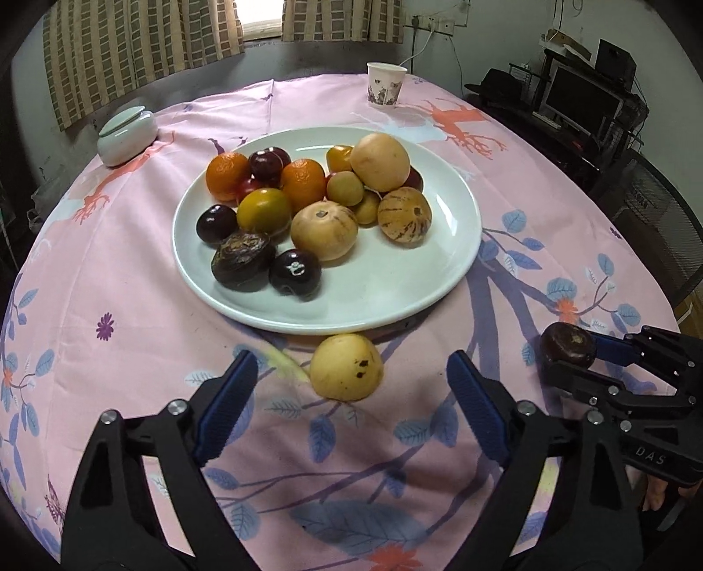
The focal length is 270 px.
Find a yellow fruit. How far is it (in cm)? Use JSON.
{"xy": [345, 365], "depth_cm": 12.5}
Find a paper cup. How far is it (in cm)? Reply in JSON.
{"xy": [384, 76], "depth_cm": 36.4}
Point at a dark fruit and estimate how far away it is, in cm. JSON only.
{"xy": [215, 225], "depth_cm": 18.5}
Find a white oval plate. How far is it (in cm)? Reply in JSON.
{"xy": [386, 282], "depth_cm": 18.7}
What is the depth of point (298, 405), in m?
0.138
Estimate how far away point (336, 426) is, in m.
0.131
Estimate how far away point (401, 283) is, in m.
0.187
